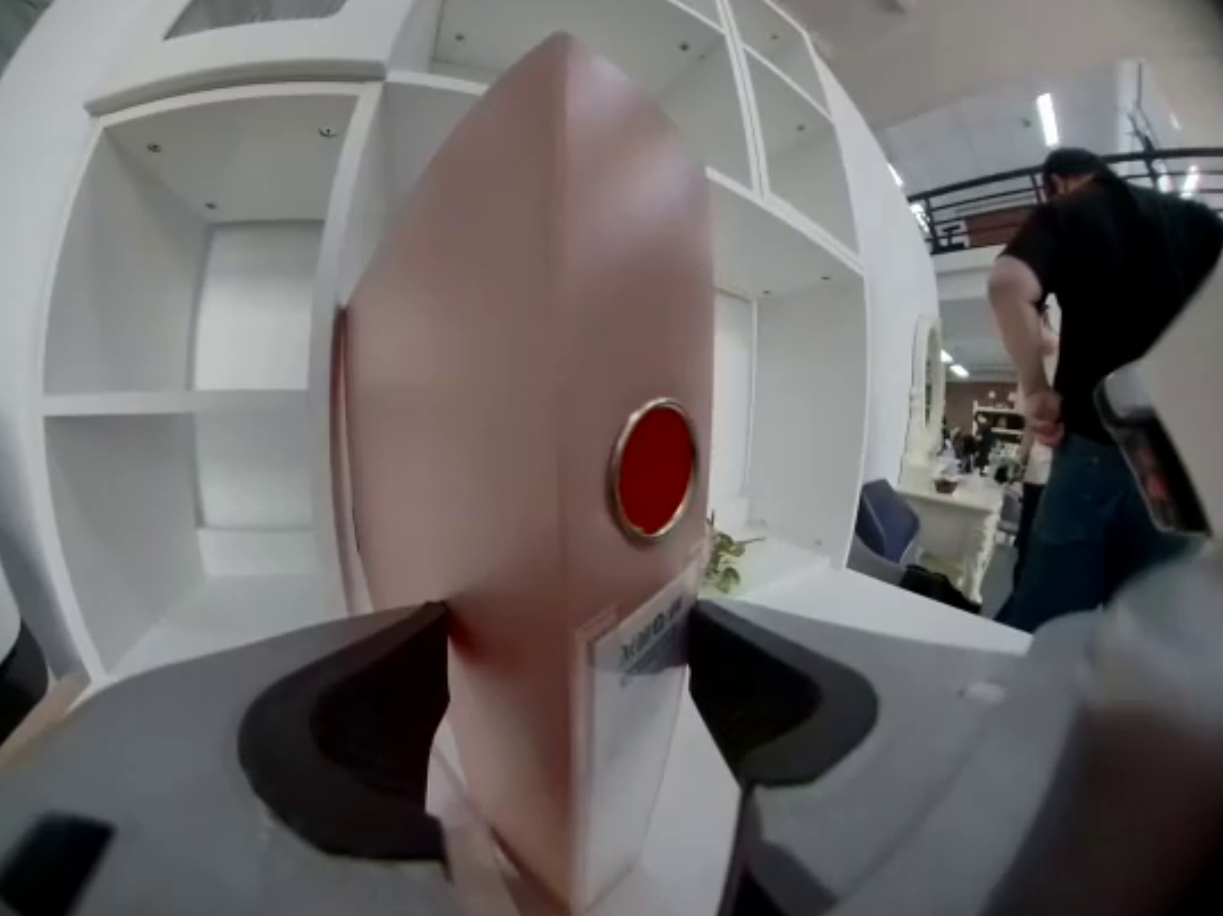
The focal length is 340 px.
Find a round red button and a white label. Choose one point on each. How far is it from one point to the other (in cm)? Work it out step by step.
Round red button: at (658, 467), depth ≈ 5.9 cm
White label: at (642, 646), depth ≈ 6.1 cm
Offset across the image ≈ 3.6 cm
Depth offset = 6.1 − 5.9 = 0.2 cm
Distance = √(offset across the image² + depth offset²) = √(3.6² + 0.2²) = 3.6 cm
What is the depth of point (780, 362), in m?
0.61
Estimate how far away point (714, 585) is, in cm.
42.2
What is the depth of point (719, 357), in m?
0.64
